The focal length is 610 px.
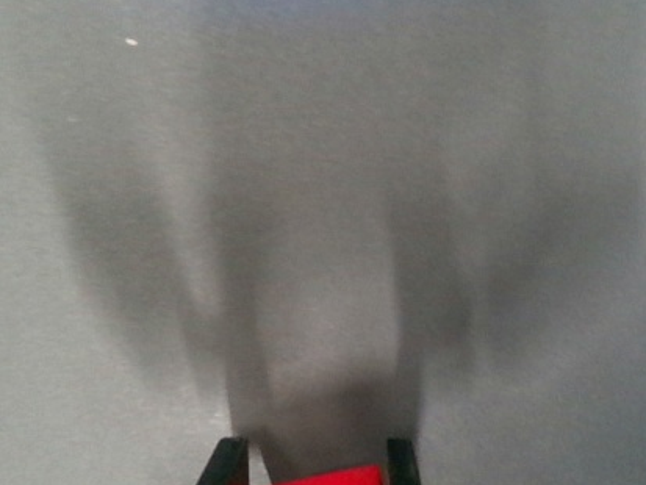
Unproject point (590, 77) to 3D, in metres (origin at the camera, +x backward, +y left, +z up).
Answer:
(-0.141, -0.063, 0.039)

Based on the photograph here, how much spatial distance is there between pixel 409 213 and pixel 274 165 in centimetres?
3.4

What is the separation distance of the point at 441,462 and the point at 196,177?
10.1cm

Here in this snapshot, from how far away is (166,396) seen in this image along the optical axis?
0.158 m

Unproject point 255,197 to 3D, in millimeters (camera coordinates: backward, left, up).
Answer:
(-146, 16, 11)

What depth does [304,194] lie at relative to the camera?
0.146 metres

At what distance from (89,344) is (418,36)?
0.360 ft

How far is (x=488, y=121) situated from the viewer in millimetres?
143

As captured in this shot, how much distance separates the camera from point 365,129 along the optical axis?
14.3 cm

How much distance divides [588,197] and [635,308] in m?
0.034

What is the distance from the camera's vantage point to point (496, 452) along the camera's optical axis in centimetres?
16.5

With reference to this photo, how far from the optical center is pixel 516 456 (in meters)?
0.165

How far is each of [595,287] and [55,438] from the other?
148 millimetres

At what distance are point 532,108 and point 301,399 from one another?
0.307ft

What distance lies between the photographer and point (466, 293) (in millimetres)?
153

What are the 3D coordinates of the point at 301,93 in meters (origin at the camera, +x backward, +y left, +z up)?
(-0.141, 0.005, 0.034)

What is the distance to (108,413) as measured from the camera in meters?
0.159

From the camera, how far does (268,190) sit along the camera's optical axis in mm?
146
